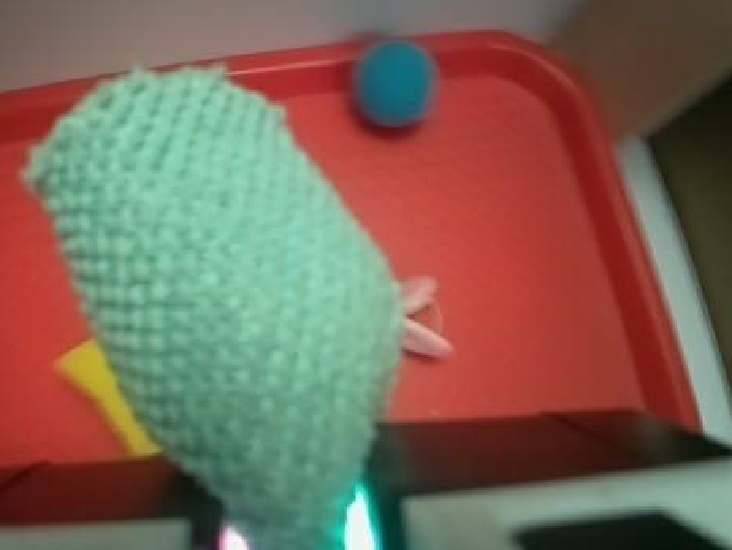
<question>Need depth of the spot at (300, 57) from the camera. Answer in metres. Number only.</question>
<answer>0.272</answer>
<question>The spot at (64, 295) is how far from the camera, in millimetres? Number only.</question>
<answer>230</answer>
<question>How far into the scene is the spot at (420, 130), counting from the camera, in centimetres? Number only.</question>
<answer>28.7</answer>
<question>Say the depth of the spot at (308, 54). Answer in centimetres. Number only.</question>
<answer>27.4</answer>
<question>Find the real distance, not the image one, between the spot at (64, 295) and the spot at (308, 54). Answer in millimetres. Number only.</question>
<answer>172</answer>
